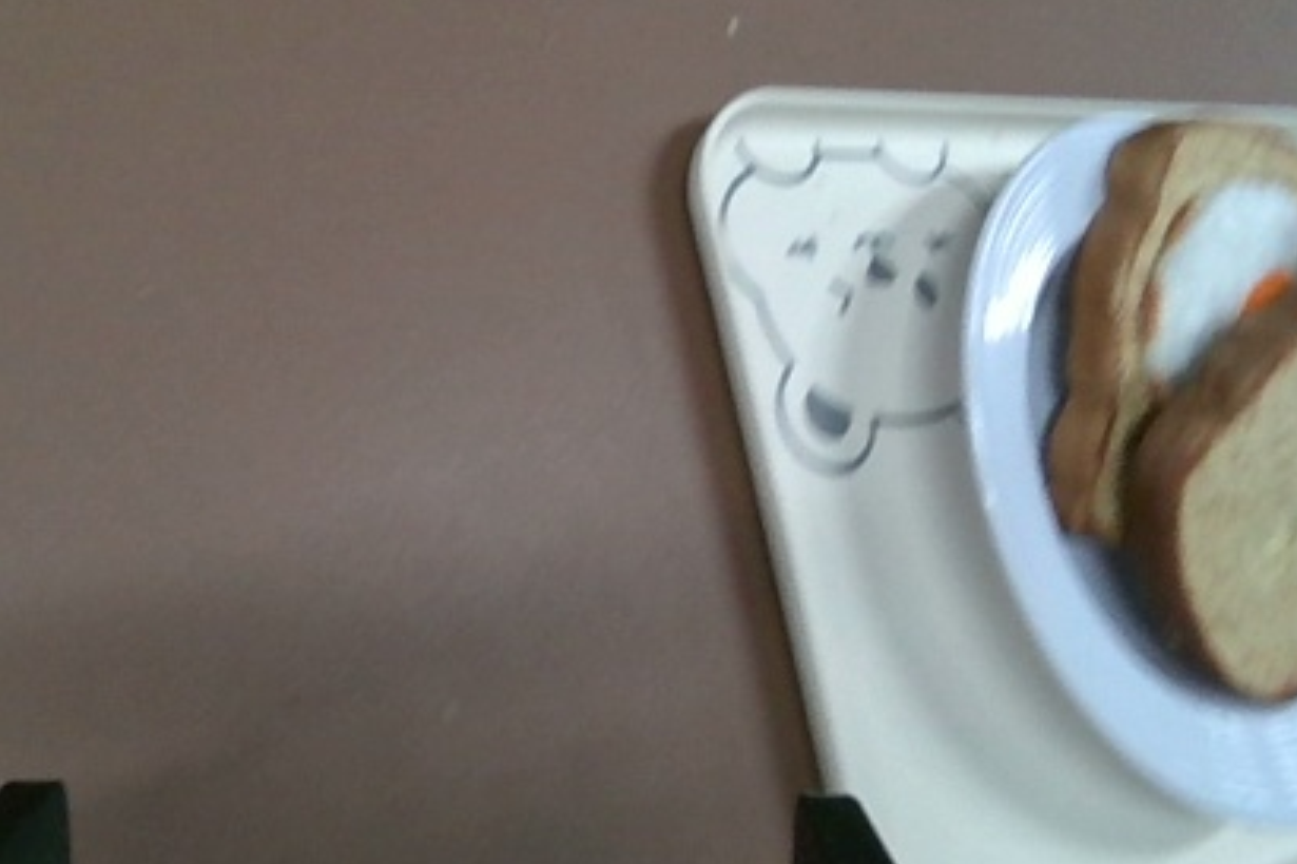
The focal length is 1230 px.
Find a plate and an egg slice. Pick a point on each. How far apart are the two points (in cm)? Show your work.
Plate: at (1285, 764), depth ≈ 37.6 cm
Egg slice: at (1251, 238), depth ≈ 37.9 cm
Offset across the image ≈ 16.3 cm
Depth offset = 37.9 − 37.6 = 0.3 cm
Straight-line distance = √(offset across the image² + depth offset²) = √(16.3² + 0.3²) = 16.3 cm
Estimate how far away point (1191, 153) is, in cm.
38.0
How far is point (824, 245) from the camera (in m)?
0.37
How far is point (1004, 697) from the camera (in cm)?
35.7
